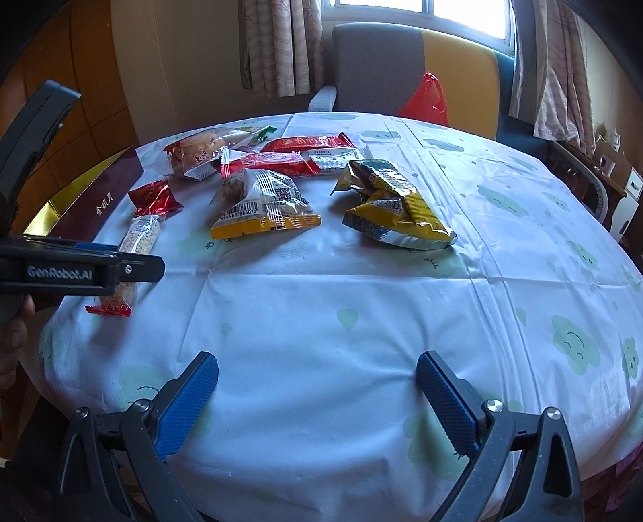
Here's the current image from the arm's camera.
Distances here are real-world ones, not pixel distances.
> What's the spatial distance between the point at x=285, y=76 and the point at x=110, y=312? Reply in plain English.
It's about 1.100 m.
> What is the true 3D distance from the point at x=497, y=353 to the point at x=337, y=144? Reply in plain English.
That's roughly 0.283 m.
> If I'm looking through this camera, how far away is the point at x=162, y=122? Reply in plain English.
Its depth is about 1.204 m.
